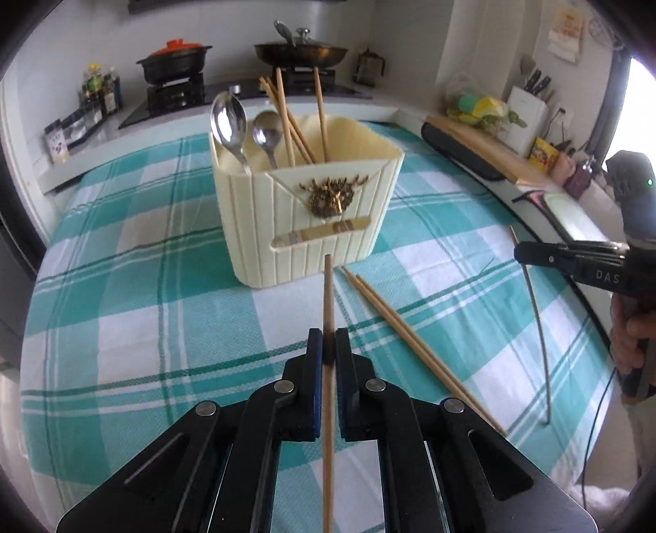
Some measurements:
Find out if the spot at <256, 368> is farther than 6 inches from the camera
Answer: yes
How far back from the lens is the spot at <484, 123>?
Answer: Its depth is about 25.4 inches.
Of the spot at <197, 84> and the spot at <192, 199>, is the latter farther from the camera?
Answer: no
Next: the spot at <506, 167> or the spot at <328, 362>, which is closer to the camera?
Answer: The spot at <328, 362> is the nearer one.
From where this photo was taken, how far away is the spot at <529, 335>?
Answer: 9.5 inches, roughly.
